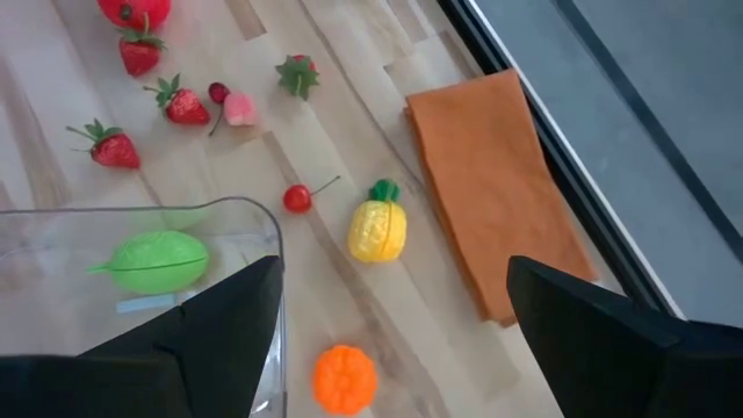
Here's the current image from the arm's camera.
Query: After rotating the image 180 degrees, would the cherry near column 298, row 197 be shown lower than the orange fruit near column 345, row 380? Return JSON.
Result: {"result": "yes"}
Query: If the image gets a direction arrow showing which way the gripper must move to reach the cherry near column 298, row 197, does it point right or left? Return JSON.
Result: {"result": "left"}
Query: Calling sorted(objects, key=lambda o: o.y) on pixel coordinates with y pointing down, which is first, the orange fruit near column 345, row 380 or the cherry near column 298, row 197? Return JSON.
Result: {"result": "the cherry"}
